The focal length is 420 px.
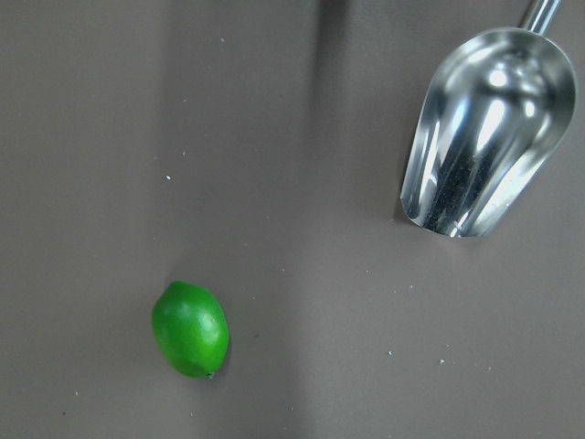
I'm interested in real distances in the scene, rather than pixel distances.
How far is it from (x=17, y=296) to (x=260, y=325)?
8.15 inches

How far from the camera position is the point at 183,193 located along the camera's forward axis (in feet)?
1.12

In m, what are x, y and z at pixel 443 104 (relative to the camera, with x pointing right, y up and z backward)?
(0.105, 0.079, -0.296)

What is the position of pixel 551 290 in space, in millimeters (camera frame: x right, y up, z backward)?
(197, -55, -323)

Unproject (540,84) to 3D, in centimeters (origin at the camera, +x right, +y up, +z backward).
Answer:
(16.9, 9.2, -28.9)

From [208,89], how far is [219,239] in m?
0.12

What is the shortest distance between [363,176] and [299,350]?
148 millimetres

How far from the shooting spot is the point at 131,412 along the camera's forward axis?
35.0 centimetres

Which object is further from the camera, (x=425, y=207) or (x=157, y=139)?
(x=157, y=139)

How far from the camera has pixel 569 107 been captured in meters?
0.28

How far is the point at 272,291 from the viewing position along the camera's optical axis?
33.9cm

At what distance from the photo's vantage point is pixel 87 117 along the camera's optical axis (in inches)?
13.65

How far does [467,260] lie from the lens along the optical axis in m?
0.33

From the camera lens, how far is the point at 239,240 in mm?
340

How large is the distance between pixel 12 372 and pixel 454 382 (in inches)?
14.40

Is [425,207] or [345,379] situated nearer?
[425,207]

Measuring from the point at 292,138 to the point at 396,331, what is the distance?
173 mm

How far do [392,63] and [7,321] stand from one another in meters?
0.38

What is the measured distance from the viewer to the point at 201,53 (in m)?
0.34

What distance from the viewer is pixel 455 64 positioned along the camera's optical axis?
29.1cm
